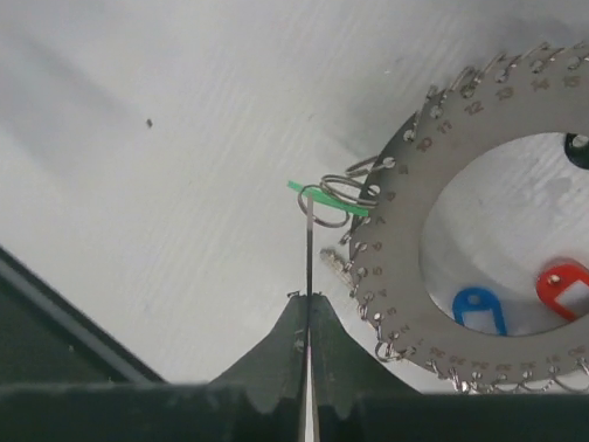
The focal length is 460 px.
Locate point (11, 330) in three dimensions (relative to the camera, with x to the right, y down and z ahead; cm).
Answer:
(-21.8, 8.4, 35.3)

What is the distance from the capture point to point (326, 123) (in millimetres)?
210

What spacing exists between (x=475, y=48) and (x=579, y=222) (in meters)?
0.08

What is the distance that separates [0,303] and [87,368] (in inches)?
3.29

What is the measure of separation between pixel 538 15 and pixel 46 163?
0.888 feet

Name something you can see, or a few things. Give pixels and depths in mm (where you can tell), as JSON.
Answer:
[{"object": "blue-tagged key", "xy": [487, 320], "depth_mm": 209}, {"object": "white bench", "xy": [172, 104], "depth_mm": 238}, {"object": "green-tagged key", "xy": [333, 204]}, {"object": "keyring", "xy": [499, 110]}]

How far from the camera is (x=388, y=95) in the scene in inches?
7.73

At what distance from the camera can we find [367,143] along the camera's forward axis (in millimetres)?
206

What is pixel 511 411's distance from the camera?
0.101ft

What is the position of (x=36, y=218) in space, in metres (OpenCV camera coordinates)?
(-0.169, -0.001, 0.305)

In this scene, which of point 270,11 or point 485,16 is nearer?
point 485,16

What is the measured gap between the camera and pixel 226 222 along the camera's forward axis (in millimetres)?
249

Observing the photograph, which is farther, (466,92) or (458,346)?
(458,346)

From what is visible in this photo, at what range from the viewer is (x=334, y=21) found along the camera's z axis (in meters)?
0.20

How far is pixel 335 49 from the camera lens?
0.20m

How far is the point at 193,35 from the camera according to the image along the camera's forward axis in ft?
0.73

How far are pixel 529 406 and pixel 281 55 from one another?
19.9 cm
